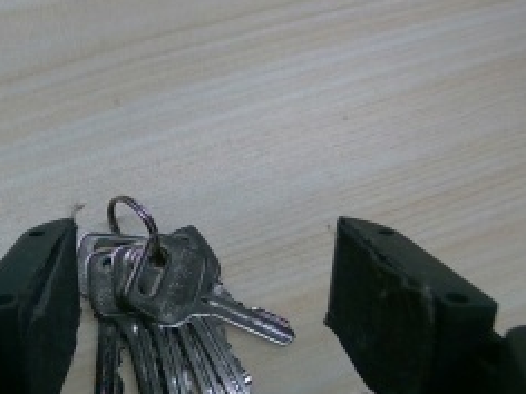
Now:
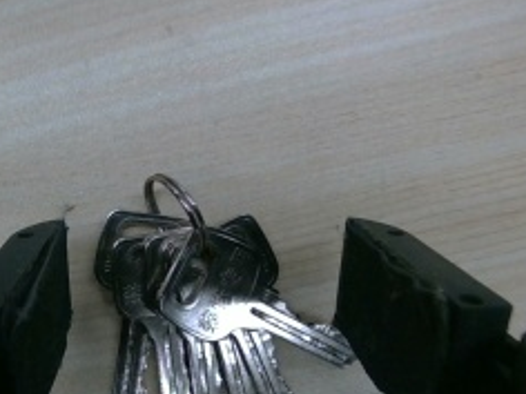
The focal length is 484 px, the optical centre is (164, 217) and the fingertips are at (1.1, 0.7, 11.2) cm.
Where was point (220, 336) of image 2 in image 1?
[179, 323]
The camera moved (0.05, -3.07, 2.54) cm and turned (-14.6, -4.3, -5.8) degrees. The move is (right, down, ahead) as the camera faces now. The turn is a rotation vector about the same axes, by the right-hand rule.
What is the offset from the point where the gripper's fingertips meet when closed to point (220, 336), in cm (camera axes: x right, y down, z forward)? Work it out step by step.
In image 1: (179, 323)
Lens distortion: small
Without the rotation = (179, 323) rotated by (14.6, 4.3, 5.8) degrees = (210, 201)
Parallax in y = 201 - 336 = -135 px
Pixels from centre = 201 - 217 = -16 px
Depth = (focal length * move down - pixels from centre * move ahead) / parallax = (484 * (-3.07) - (-16) * 2.54) / (-135) = (-1485.88 - (-40.64)) / (-135) = -1445.24 / (-135) = 10.7 cm
Right of the camera = (x - centre x) * depth / focal length = (220 - 164) * 10.7 / 484 = 1.2 cm
Down from the camera = (y - centre y) * depth / focal length = (336 - 217) * 10.7 / 484 = 2.6 cm
From the fingertips = (right, down, depth) - fingertips = (1.2, 2.6, 10.7) - (1.1, 0.7, 11.2) = (0.1, 1.9, -0.5) cm
Would the fingertips close on that exact spot? maybe
